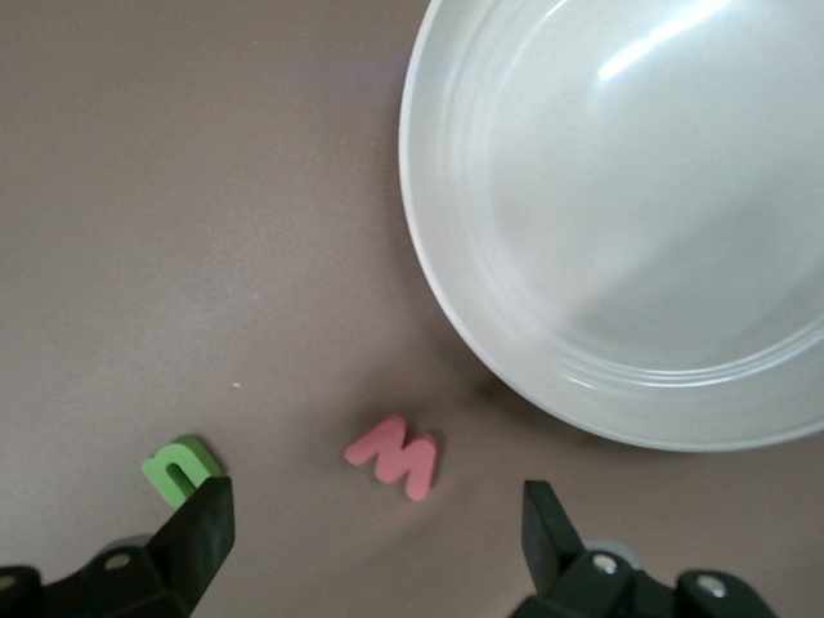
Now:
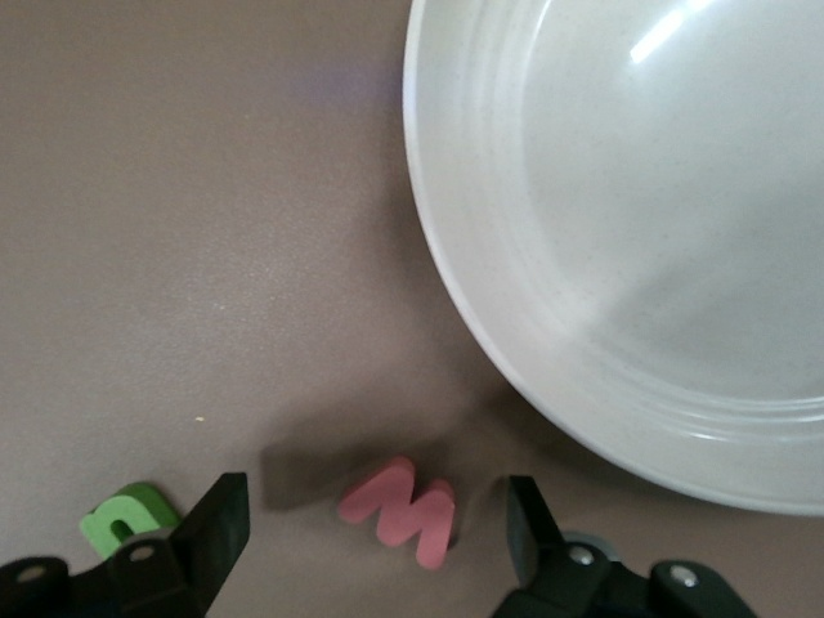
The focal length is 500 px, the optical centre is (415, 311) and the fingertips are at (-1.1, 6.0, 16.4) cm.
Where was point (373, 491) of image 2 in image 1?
[373, 440]
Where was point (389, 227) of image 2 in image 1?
[387, 235]
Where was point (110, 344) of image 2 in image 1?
[165, 325]
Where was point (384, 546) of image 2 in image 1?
[381, 483]
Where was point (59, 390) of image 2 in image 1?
[124, 362]
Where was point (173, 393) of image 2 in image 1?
[215, 364]
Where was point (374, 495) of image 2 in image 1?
[373, 443]
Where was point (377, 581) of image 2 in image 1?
[375, 511]
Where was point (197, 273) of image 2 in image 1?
[235, 270]
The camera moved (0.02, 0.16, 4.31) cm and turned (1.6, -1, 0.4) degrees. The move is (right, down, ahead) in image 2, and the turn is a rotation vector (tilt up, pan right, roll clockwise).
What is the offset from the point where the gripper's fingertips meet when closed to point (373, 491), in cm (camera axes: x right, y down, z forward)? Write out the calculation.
Match in image 1: (373, 440)
Lens distortion: small
Without the rotation = (373, 440) rotated by (-1.6, 1, -0.4) degrees = (382, 455)
Disparity in y = 455 - 491 = -36 px
Pixels from centre = 455 - 311 = 144 px
Depth = (focal length * move down - pixels from centre * move ahead) / disparity = (500 * 0.16 - 144 * 4.31) / (-36) = (80 - 620.64) / (-36) = -540.64 / (-36) = 15.0 cm
Right of the camera = (x - centre x) * depth / focal length = (373 - 415) * 15.0 / 500 = -1.3 cm
Down from the camera = (y - centre y) * depth / focal length = (491 - 311) * 15.0 / 500 = 5.4 cm
From the fingertips = (right, down, depth) - fingertips = (-1.3, 5.4, 15.0) - (-1.1, 6.0, 16.4) = (-0.2, -0.6, -1.4) cm
Would the fingertips close on that exact spot? yes
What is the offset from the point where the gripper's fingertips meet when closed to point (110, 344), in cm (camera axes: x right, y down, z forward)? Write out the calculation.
Match in image 1: (165, 325)
Lens distortion: small
Without the rotation = (165, 325) rotated by (-1.6, 1, -0.4) degrees = (176, 341)
Disparity in x = 176 - 110 = 66 px
Pixels from centre = 176 - 415 = -239 px
Depth = (focal length * move right - pixels from centre * move ahead) / disparity = (500 * 0.02 - (-239) * 4.31) / 66 = (10 - (-1030.09)) / 66 = 1040.09 / 66 = 15.8 cm
Right of the camera: about -9.8 cm
Down from the camera: about 1.1 cm
From the fingertips = (right, down, depth) - fingertips = (-9.8, 1.1, 15.8) - (-1.1, 6.0, 16.4) = (-8.7, -4.9, -0.6) cm
Would the fingertips close on that exact spot? no
